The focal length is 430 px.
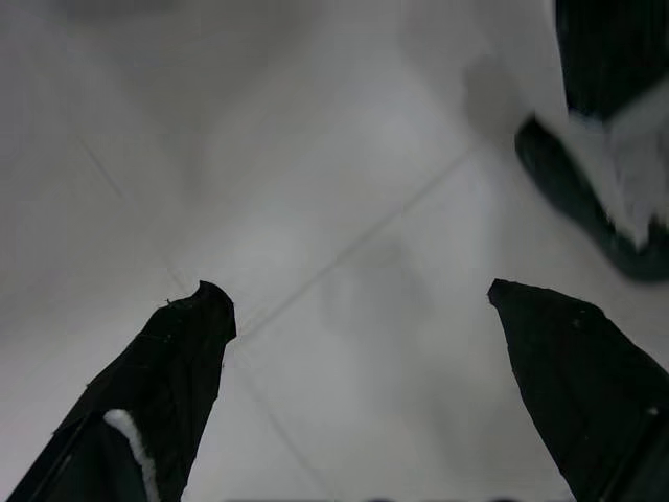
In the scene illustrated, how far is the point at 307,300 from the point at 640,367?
503mm

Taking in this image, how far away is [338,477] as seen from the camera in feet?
1.848

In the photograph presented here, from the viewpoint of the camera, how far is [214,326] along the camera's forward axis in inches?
3.58

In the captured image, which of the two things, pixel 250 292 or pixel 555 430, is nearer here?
pixel 555 430

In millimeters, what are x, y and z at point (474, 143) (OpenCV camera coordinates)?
(165, -129, 506)

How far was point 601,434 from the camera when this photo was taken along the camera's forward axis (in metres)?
0.067

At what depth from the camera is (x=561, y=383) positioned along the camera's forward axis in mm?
77

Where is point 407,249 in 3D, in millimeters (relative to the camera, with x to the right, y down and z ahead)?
(90, -4, 532)

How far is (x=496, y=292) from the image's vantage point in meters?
0.112

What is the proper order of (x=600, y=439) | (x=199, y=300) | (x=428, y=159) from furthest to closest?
1. (x=428, y=159)
2. (x=199, y=300)
3. (x=600, y=439)

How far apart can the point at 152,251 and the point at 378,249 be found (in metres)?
0.338

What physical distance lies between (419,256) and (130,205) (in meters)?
0.447

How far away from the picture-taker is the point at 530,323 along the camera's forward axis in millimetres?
88

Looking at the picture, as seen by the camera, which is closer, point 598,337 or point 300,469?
point 598,337

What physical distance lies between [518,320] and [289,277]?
1.583 feet

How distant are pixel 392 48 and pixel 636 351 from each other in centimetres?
52.2

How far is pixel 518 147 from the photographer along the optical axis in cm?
49.1

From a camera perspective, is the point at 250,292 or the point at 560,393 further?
the point at 250,292

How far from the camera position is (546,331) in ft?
0.269

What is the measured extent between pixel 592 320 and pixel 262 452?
590mm

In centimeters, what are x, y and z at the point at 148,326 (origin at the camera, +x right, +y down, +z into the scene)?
(-3.4, 1.4, 8.0)

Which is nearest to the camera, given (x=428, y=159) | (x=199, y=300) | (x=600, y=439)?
(x=600, y=439)

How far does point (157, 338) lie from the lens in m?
0.073
